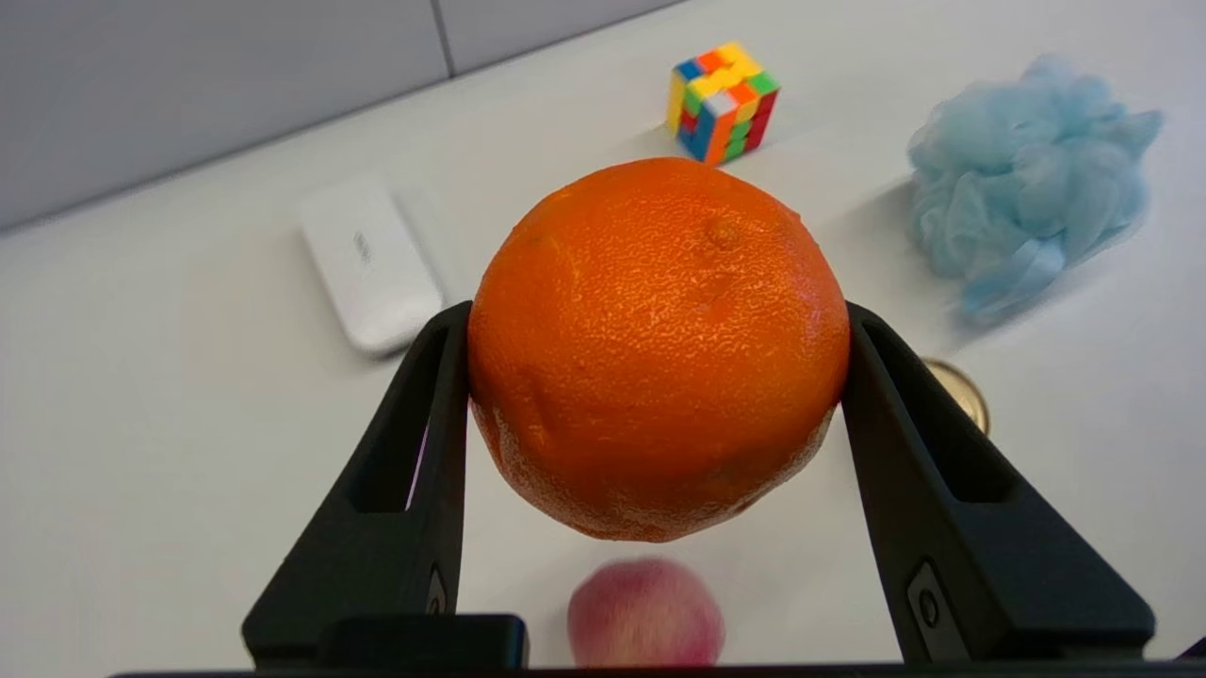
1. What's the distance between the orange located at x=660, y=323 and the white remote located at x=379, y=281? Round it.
33 centimetres
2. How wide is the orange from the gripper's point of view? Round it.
7 centimetres
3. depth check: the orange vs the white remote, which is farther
the white remote
